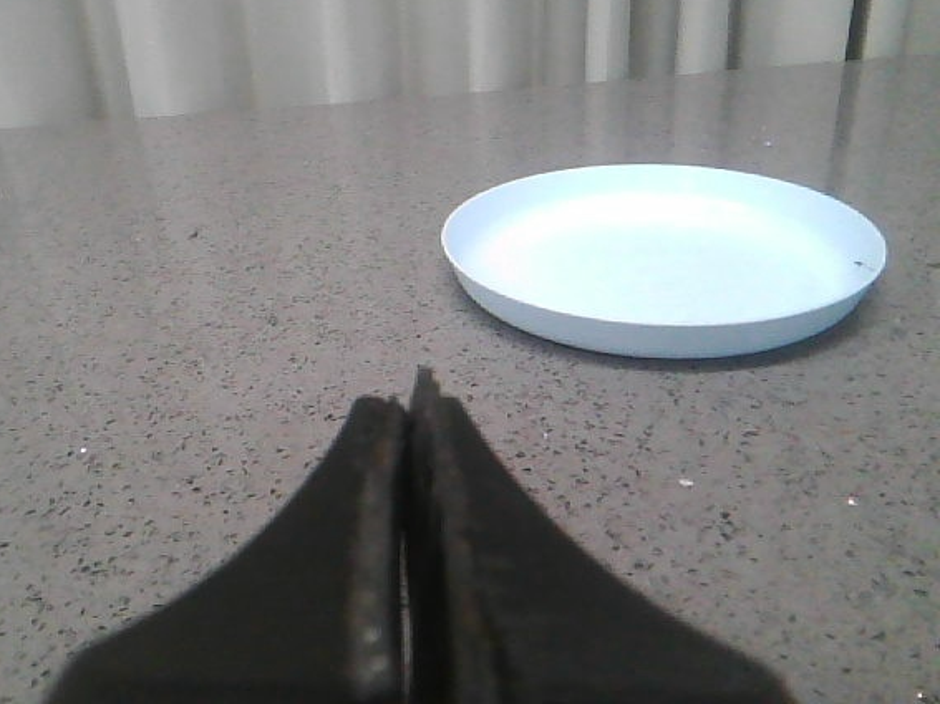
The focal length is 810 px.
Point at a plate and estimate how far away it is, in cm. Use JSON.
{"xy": [629, 260], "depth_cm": 37.9}
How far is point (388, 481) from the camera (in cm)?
9.4
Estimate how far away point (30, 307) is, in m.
0.379
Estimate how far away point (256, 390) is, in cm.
29.7
